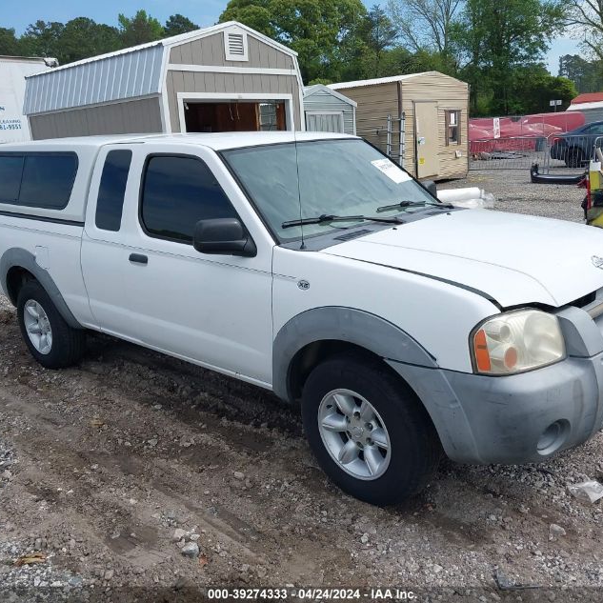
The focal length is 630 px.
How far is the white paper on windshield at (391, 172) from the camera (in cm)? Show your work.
Edges: (376, 159), (405, 182)
Real size ~ 26.0 cm
Size in the image = sqrt((405 - 376)**2 + (182 - 159)**2) = 37 px
Distance from the camera = focal length * real size / size in the image = 630 * 26.0 / 37 = 442.7 cm
